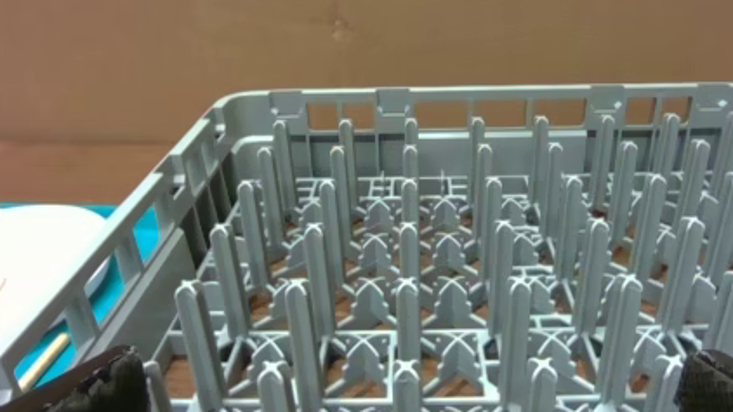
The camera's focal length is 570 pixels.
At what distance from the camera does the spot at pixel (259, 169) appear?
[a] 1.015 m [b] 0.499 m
b
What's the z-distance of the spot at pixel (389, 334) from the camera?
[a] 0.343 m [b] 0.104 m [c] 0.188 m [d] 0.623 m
a
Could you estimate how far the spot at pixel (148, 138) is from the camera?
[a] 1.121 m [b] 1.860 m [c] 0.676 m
c
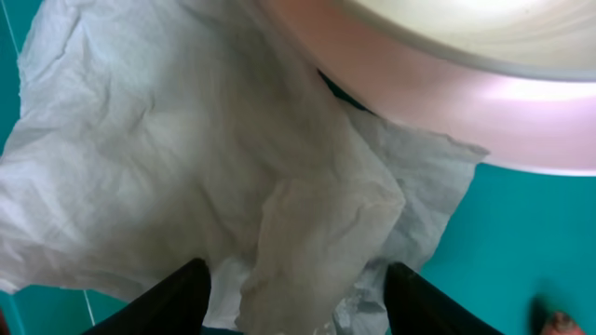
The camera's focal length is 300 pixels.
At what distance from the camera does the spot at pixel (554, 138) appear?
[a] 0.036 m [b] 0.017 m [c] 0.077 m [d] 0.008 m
c
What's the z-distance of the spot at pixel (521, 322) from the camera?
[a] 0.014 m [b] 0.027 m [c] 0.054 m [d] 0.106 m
d
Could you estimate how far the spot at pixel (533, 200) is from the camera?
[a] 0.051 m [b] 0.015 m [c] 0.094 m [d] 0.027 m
c
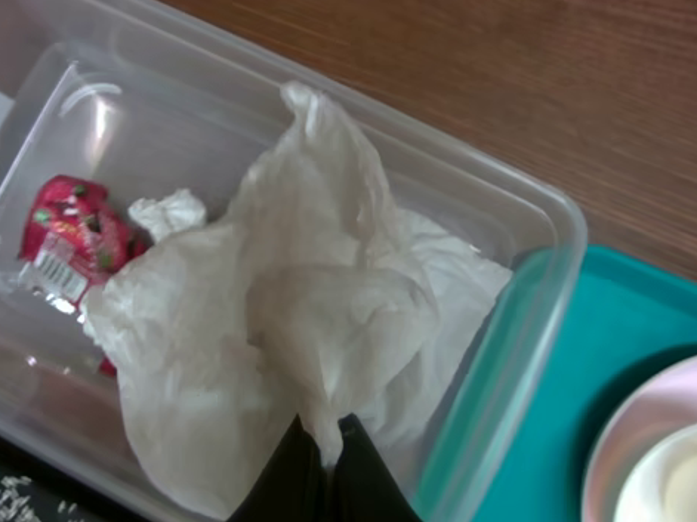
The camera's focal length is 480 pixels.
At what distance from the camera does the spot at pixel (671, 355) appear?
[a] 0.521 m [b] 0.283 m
b
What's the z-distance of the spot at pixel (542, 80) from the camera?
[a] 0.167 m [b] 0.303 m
b
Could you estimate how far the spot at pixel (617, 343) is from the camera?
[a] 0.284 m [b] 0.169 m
a
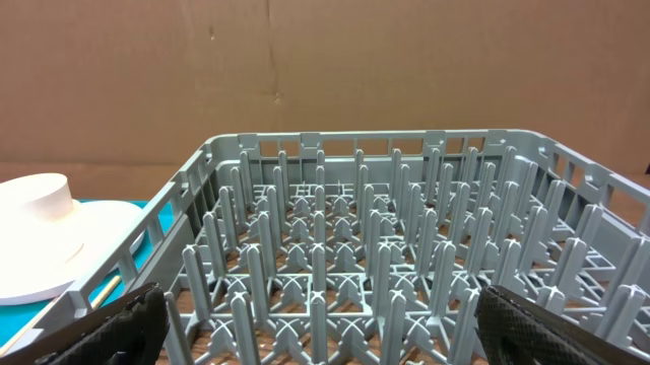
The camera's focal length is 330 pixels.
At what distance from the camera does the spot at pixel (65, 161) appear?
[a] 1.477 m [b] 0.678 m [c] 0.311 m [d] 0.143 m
b
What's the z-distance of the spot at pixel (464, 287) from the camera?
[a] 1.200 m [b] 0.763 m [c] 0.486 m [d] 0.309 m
d
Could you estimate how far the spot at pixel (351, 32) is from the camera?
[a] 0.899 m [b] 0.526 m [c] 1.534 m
b
